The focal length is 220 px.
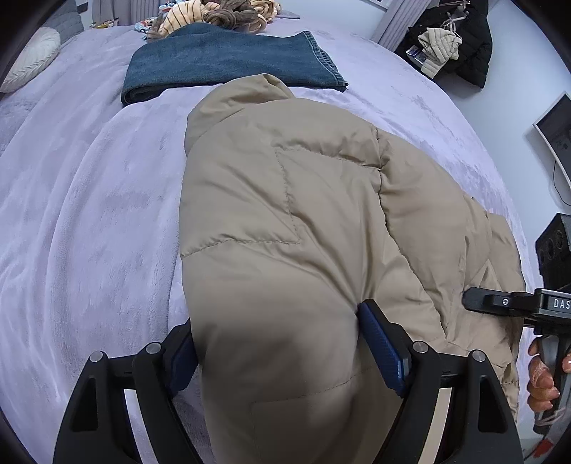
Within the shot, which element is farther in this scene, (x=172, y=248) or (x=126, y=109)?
(x=126, y=109)

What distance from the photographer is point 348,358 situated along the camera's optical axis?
9.1 cm

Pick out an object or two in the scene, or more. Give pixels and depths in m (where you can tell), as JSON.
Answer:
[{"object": "beige puffer jacket", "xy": [285, 221], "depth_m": 0.098}, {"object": "round white cushion", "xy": [32, 57]}, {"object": "lavender bed", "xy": [89, 213]}]

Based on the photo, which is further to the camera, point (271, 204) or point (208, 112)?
point (208, 112)

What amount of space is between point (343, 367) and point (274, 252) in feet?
0.205

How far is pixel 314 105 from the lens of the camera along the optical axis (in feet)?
0.421

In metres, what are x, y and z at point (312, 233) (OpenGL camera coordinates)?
(0.011, 0.004, -0.099)

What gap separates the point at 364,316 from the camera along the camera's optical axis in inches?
3.92

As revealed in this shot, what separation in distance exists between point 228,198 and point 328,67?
1.459 ft

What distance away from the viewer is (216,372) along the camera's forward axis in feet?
0.271

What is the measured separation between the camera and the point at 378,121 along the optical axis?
0.344 metres

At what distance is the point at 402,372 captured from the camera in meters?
0.063

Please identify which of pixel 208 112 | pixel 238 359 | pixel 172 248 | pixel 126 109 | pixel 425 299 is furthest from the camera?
pixel 126 109

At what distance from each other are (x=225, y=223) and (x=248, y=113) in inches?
3.09

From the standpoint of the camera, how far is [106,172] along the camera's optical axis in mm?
177

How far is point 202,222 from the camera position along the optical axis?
0.102 meters

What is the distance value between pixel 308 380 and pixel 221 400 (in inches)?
1.69

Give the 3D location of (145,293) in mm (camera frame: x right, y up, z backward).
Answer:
(-118, -42, -154)
